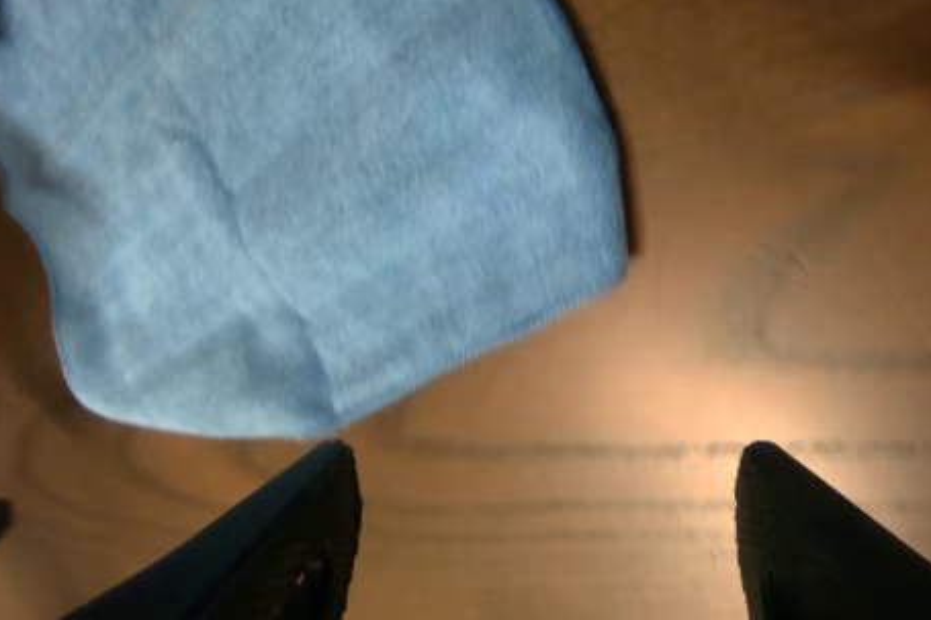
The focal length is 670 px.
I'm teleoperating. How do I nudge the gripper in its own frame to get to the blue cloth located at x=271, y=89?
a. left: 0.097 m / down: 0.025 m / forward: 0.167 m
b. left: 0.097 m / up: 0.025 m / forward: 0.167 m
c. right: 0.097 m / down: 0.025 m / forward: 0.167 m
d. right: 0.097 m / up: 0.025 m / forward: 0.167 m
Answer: b.
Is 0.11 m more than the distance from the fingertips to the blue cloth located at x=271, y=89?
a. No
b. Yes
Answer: a.
